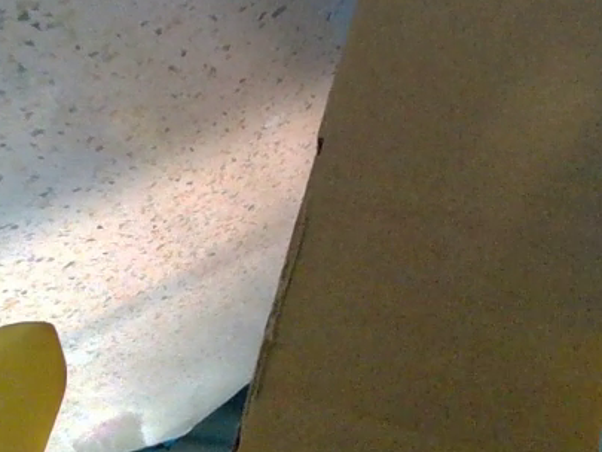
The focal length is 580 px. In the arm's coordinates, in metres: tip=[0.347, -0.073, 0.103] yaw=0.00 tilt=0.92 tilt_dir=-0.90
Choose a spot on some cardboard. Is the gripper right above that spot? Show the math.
Cardboard: at (436, 357)
Spot straight below the gripper: (330, 357)
Error right in the image ≈ 0.013 m
Error up in the image ≈ 0.003 m
Image right, in the arm's axes = (cos(yaw), sin(yaw)) = (cos(0.00), sin(0.00)) = (1.000, 0.000)
Image up, in the arm's axes = (-sin(yaw), cos(yaw)) = (0.000, 1.000)
Move = error right × image right + error up × image up = 0.013 × (1.000, 0.000) + 0.003 × (0.000, 1.000) = (0.013, 0.003) m
New position = tip + move = (0.347, -0.073) + (0.013, 0.003) = (0.360, -0.070) m
Length of the move = √(0.013² + 0.003²) = 0.013 m
Lined up (within 0.02 m)? 0.013 < 0.02, so yes
